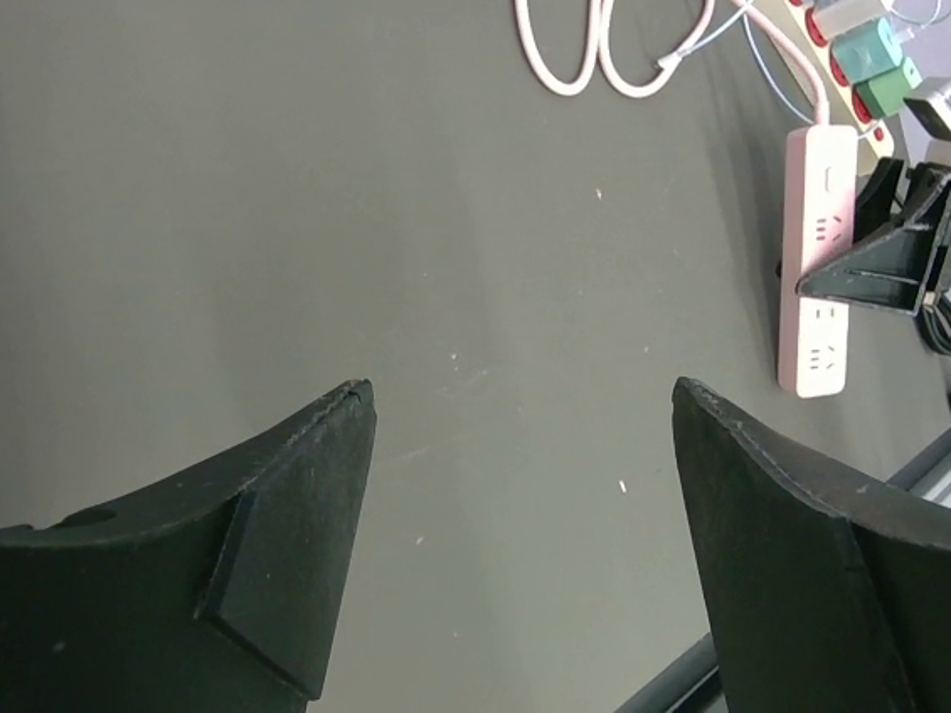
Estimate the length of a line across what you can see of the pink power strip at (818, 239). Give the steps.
True size ≈ 20.0 cm
Endpoints: (812, 396), (823, 127)
Size in pixels = √((823 − 812)² + (396 − 127)²) = 269 px
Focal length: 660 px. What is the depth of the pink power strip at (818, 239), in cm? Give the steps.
Depth = focal length × true size / size in pixels = 660 × 20.0 / 269 = 49.1 cm
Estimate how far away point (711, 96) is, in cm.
51.9
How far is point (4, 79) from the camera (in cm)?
24.3
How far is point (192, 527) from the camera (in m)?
0.072
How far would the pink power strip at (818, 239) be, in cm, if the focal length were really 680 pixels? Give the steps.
Depth = focal length × true size / size in pixels = 680 × 20.0 / 269 = 50.6 cm
